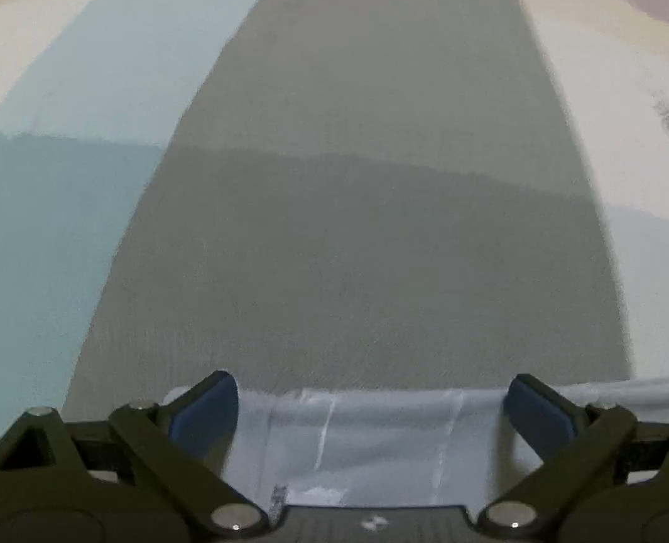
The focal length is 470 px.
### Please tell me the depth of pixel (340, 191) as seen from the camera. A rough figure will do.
23 cm from the camera.

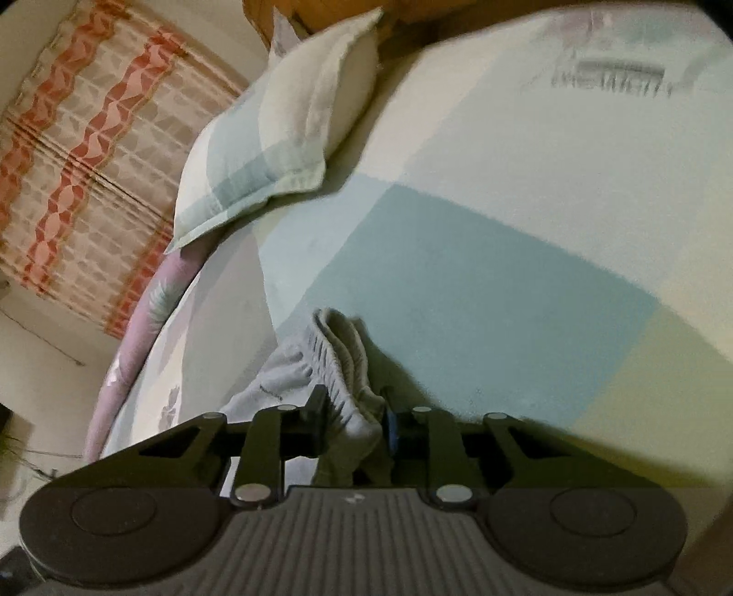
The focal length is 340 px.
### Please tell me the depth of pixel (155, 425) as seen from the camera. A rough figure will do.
53 cm from the camera.

